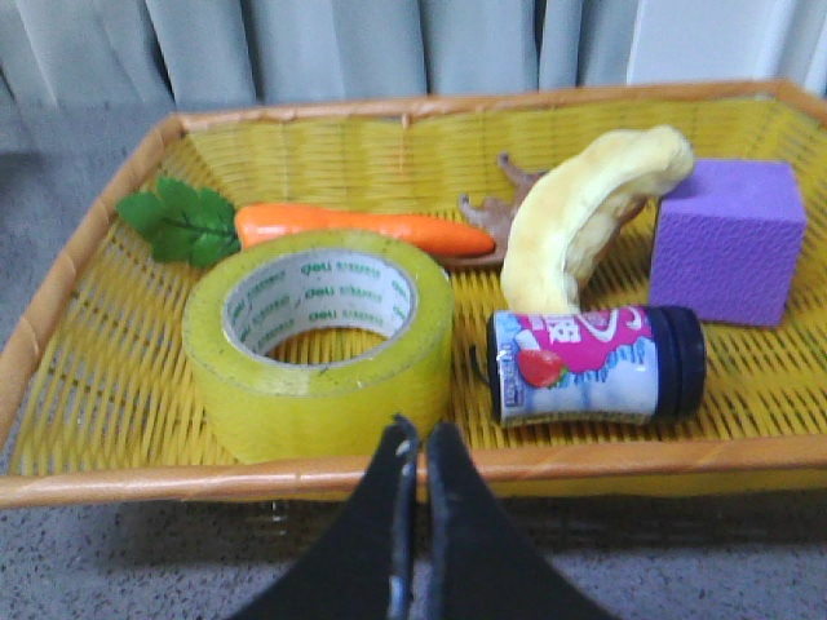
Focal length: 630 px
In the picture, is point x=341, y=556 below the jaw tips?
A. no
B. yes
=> B
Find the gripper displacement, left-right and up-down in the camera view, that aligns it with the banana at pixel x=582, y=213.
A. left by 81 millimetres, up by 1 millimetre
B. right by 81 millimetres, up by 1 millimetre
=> B
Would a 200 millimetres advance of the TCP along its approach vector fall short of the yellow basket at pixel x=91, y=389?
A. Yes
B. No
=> B
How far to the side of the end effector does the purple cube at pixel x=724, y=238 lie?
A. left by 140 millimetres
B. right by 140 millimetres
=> B
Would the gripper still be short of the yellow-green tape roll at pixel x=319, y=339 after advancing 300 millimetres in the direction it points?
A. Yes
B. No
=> B
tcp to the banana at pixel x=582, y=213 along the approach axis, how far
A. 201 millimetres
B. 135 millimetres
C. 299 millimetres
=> A
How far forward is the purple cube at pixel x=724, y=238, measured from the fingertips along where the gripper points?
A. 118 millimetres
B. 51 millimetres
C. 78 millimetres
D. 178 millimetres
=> D
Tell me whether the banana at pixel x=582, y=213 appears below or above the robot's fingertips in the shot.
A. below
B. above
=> B
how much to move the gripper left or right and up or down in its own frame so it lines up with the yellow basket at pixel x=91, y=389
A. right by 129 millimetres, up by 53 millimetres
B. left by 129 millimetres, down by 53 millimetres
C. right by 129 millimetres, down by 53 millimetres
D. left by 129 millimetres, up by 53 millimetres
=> B
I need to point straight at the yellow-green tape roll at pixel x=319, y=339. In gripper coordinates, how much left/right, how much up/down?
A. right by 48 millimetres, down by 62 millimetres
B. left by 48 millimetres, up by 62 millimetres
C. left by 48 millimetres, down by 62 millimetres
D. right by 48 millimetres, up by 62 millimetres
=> C
